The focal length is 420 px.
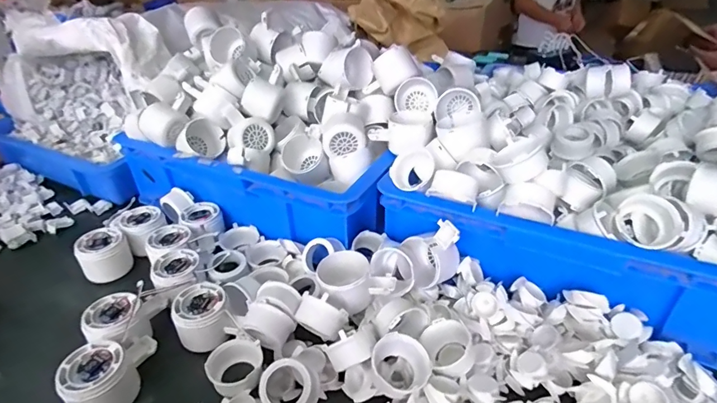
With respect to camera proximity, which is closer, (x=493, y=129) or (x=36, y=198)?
(x=493, y=129)

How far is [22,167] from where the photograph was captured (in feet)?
2.449

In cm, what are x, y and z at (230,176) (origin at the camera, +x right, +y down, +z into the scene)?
(-16.2, -3.2, 53.6)

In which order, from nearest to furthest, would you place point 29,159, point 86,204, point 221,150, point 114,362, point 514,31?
point 114,362
point 221,150
point 86,204
point 29,159
point 514,31

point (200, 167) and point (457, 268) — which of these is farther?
point (200, 167)

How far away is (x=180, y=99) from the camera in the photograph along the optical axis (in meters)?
0.609

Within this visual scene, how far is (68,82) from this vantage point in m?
0.816

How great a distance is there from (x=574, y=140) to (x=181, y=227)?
55.0cm

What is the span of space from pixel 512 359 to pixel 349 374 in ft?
0.533

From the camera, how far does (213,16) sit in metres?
0.683

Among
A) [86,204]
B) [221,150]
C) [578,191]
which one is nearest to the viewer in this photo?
[578,191]

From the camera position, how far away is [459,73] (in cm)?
70.6

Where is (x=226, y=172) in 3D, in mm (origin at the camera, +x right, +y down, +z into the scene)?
(-169, -38, 541)

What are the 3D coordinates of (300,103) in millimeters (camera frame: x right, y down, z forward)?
(-88, -148, 637)

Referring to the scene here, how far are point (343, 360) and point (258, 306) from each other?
10.4 cm

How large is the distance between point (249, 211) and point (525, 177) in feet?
1.187

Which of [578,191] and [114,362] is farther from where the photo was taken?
[578,191]

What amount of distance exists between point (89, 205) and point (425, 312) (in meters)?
0.575

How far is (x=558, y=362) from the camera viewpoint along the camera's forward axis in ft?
1.286

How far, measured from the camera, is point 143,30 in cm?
68.6

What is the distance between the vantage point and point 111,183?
2.189 feet

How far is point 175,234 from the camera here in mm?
555

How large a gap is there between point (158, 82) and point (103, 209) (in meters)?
0.224
